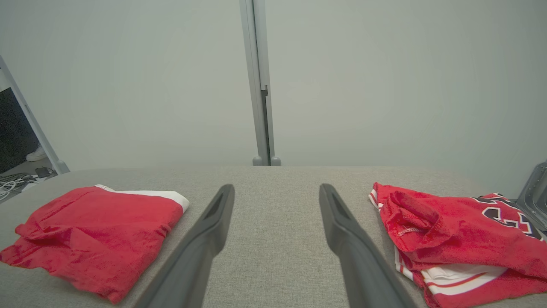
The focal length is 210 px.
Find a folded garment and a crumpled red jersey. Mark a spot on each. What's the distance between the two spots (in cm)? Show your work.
Folded garment: at (94, 231), depth ~ 25.0 cm
Crumpled red jersey: at (448, 231), depth ~ 21.1 cm
Offset across the image ~ 39.7 cm
Depth offset = 25.0 - 21.1 = 3.9 cm
Total distance = sqrt(offset across the image**2 + depth offset**2) = sqrt(39.7**2 + 3.9**2) = 39.9 cm
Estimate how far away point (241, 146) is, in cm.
84.6
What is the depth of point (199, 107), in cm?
78.5
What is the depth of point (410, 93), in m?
0.661
